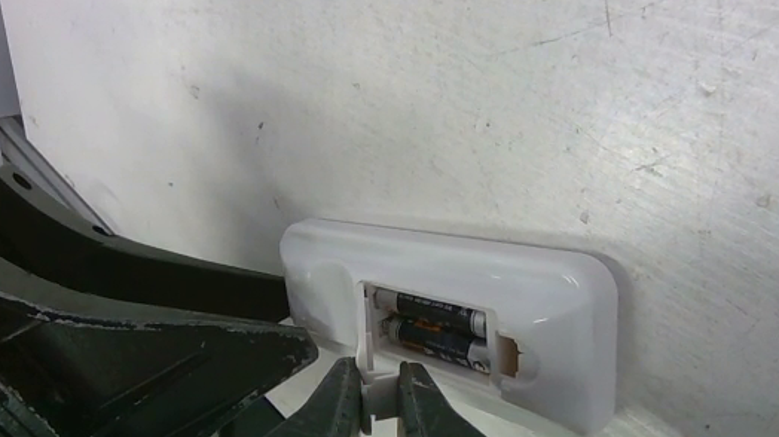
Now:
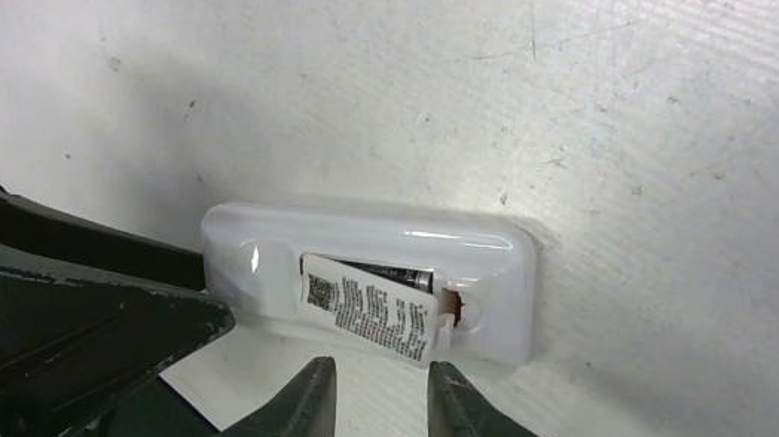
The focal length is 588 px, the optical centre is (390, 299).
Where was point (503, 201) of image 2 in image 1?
[584, 220]
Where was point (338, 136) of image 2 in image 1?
[396, 150]
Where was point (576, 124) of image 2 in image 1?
[671, 116]
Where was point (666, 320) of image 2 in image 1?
out of view
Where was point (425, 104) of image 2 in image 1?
[484, 106]
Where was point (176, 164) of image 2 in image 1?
[254, 187]
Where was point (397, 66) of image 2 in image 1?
[449, 63]
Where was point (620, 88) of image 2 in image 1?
[731, 61]
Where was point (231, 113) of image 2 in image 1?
[294, 132]
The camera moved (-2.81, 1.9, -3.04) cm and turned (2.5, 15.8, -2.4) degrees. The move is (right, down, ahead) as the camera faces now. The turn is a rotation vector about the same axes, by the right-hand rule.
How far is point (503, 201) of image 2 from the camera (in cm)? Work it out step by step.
Match in image 1: (584, 220)
Lens distortion: small
Without the rotation = (584, 220) rotated by (-2.5, -15.8, 2.4) degrees = (417, 254)
Parallax in x = 417 - 503 = -86 px
Pixels from centre = 417 - 390 = 27 px
Depth = (focal length * move right - pixels from centre * move ahead) / parallax = (588 * (-2.81) - 27 * (-3.04)) / (-86) = (-1652.28 - (-82.08)) / (-86) = -1570.2 / (-86) = 18.3 cm
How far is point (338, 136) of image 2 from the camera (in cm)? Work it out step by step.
Match in image 1: (396, 150)
Lens distortion: small
Without the rotation = (396, 150) rotated by (-2.5, -15.8, 2.4) degrees = (237, 169)
Parallax in x = 237 - 338 = -101 px
Pixels from centre = 237 - 390 = -153 px
Depth = (focal length * move right - pixels from centre * move ahead) / parallax = (588 * (-2.81) - (-153) * (-3.04)) / (-101) = (-1652.28 - 465.12) / (-101) = -2117.4 / (-101) = 21.0 cm
